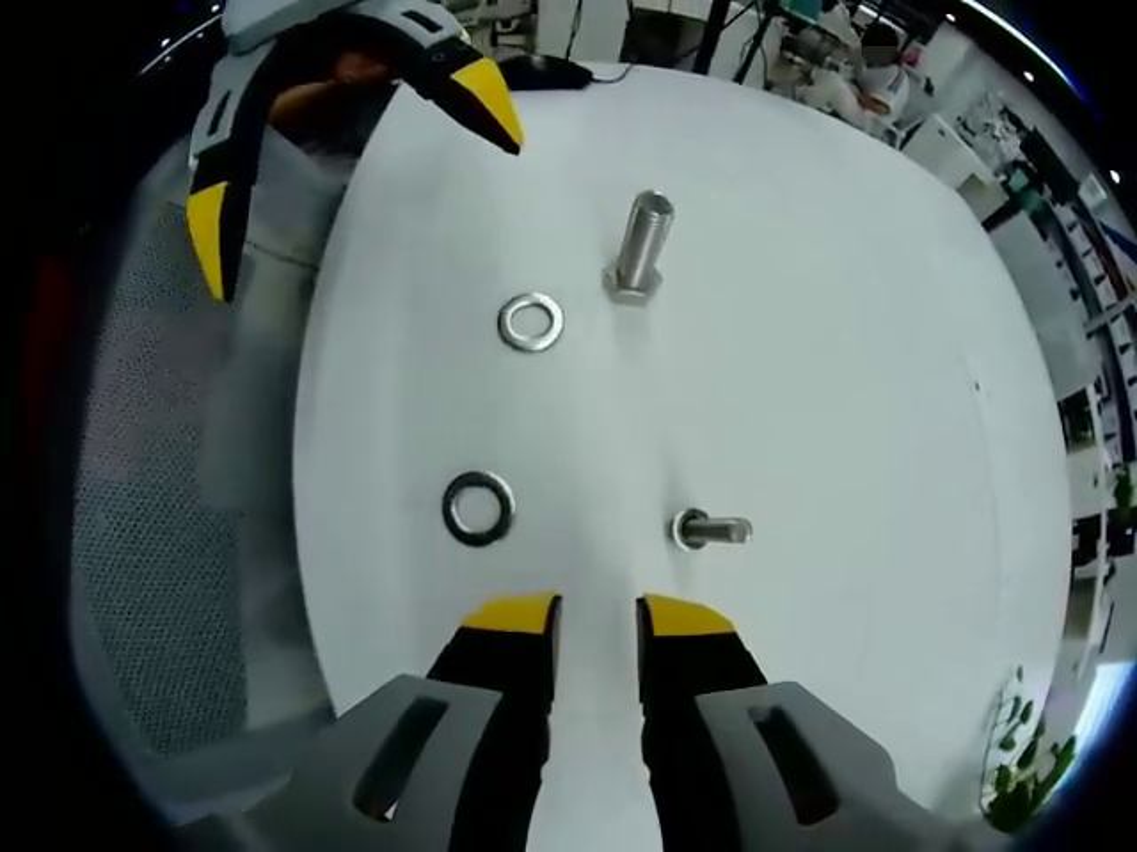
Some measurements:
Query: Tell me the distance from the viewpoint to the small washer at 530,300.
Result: 7.7 inches
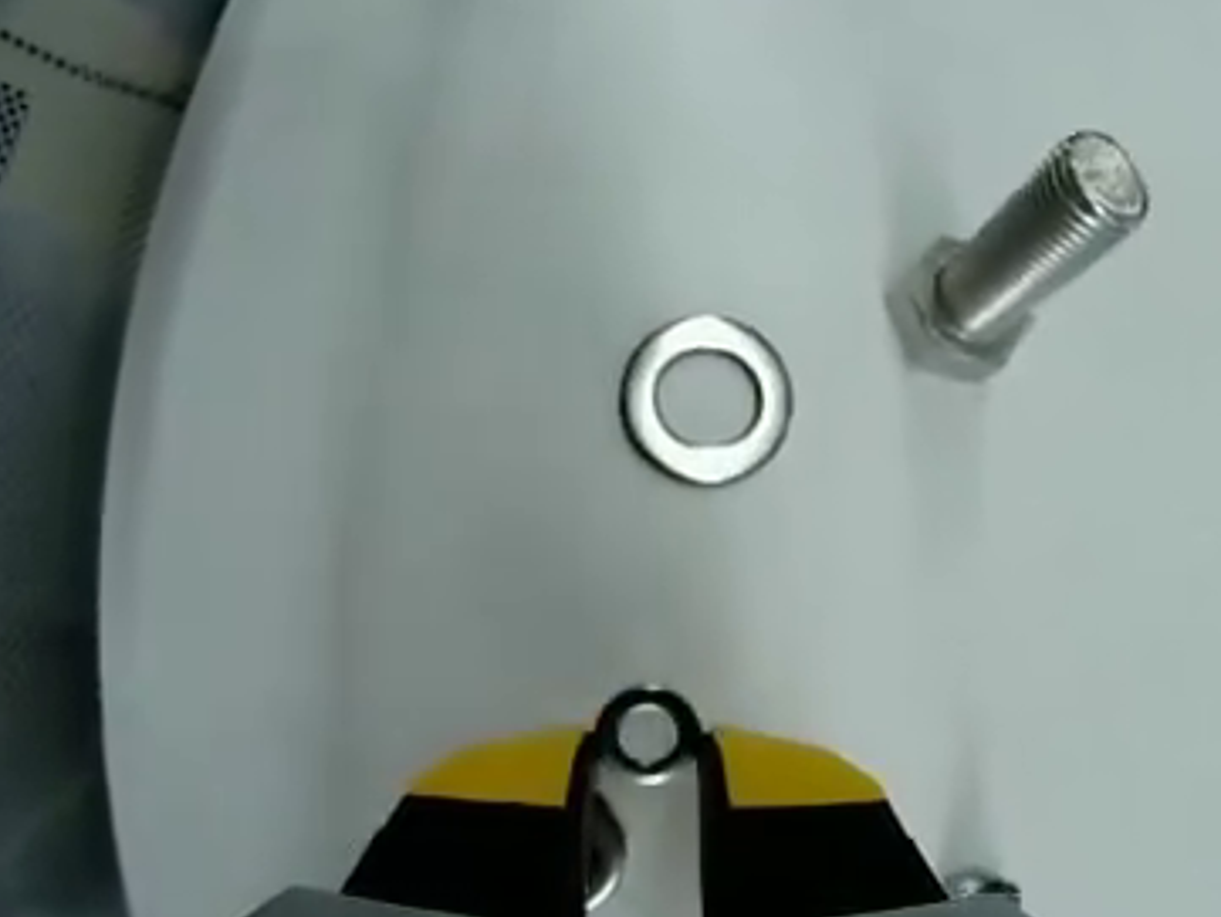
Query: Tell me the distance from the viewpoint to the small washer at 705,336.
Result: 5.9 inches
